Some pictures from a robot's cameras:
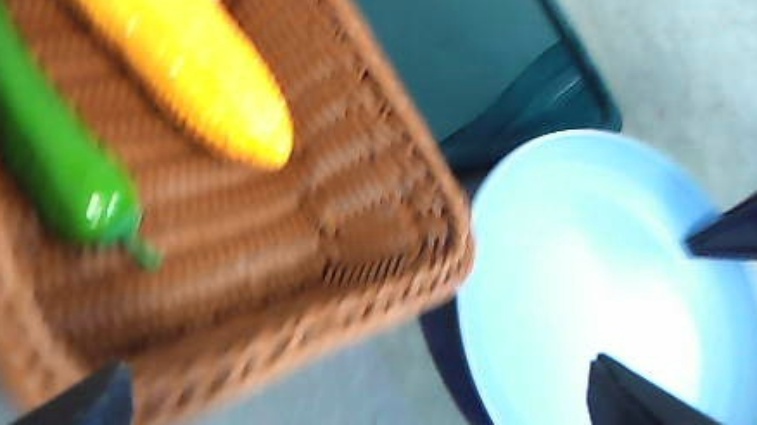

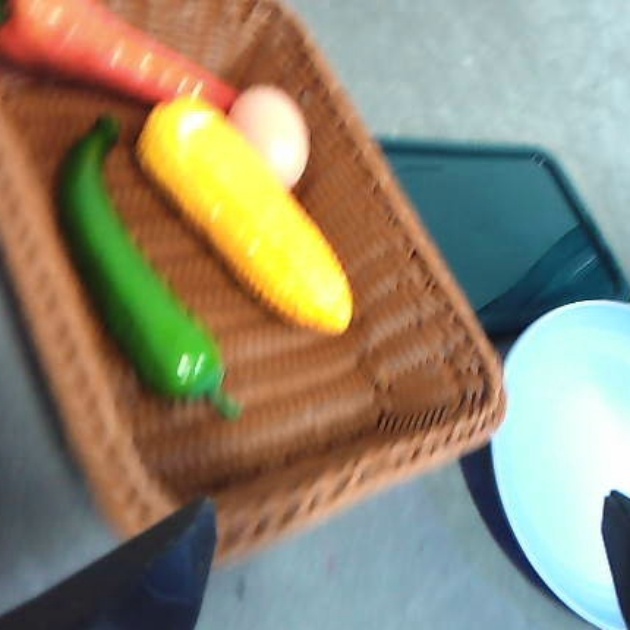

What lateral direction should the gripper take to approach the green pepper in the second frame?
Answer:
Left
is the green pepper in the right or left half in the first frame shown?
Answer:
Left
